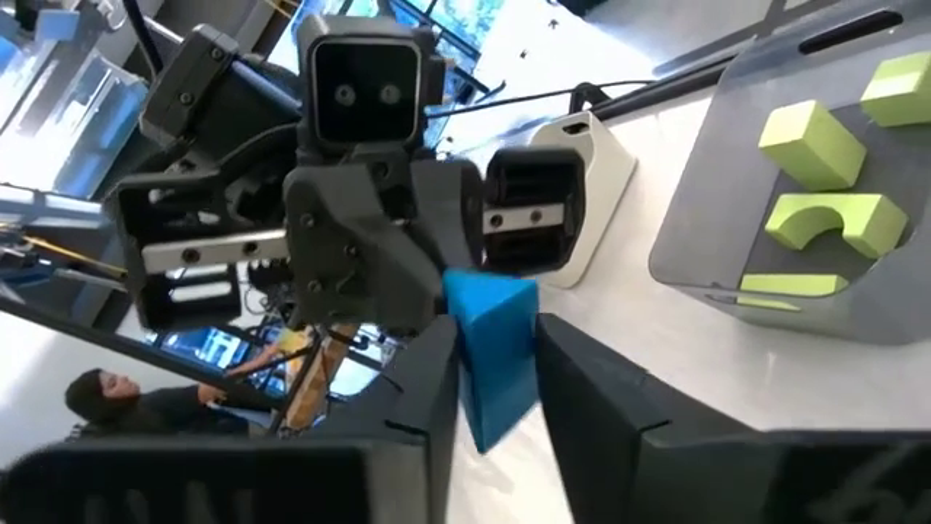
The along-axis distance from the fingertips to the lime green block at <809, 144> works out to 202 mm.
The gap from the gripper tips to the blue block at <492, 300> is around 13 mm.
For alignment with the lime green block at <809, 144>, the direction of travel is right.
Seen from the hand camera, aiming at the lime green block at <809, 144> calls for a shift up.
